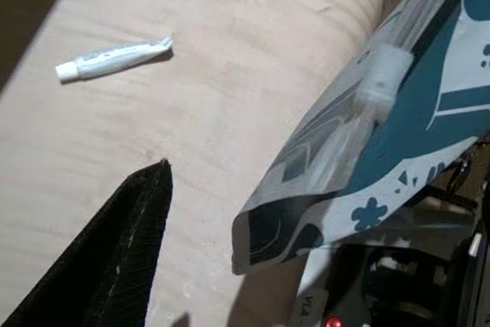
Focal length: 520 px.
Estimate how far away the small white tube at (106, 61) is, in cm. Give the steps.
True size ≈ 7.1 cm
Opposite edges: (57, 73), (172, 45)
Apparent size = √((172 − 57)² + (73 − 45)²) = 118 px
Distance = focal length × true size / apparent size = 520 × 7.1 / 118 = 31.3 cm
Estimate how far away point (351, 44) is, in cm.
36.8
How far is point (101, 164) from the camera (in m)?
0.31
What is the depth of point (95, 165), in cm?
30.8
